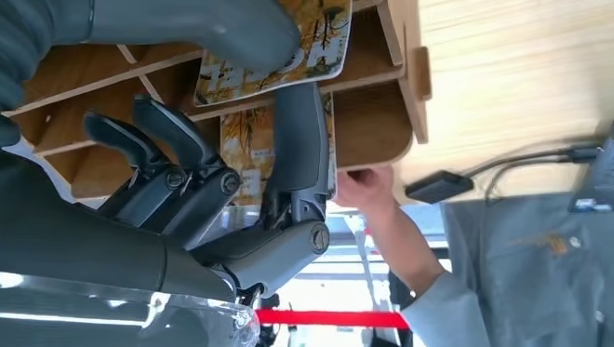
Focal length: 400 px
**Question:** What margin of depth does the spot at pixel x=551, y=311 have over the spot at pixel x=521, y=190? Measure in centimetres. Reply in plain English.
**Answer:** Something like 15.1 centimetres.

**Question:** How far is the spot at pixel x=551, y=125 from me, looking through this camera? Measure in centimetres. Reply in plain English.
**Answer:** 39.1 centimetres, roughly.

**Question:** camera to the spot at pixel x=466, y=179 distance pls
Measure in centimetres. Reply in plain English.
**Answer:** 50.7 centimetres, roughly.

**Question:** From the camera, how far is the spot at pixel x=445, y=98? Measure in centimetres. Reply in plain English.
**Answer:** Looks like 36.6 centimetres.

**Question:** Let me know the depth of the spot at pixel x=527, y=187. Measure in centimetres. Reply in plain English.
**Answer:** Somewhere near 53.3 centimetres.

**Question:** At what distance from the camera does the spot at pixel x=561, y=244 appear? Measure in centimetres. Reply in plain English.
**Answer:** 73.2 centimetres.

